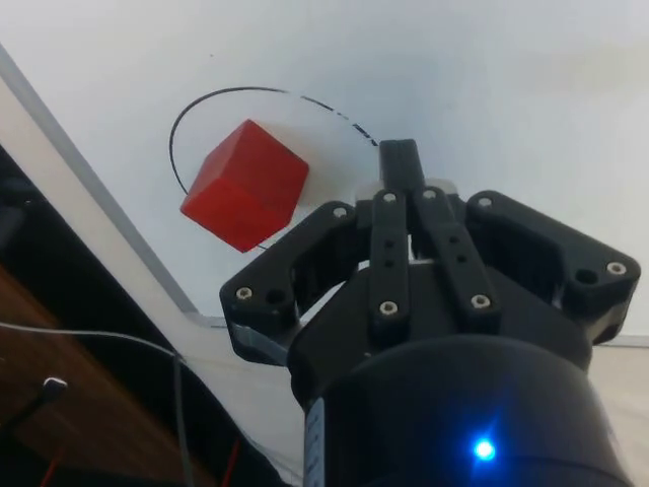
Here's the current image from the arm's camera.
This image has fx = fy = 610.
In this image, the depth of the point at 510,160 is roughly 34.4 cm.
The distance between the lens and the point at 436,17 is 28.6 cm.
The point at 45,77 is at a depth of 37.5 cm.
The real-world distance between the point at 45,77 and the point at 398,384 is approximately 34.5 cm.
The vector from the point at 107,178 to the point at 80,20 has a length of 12.9 cm.
